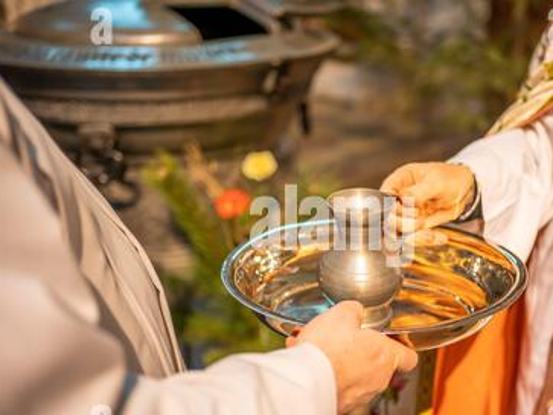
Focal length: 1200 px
End to end, the round silver tray at pixel (422, 298) spans about 0.32 meters.
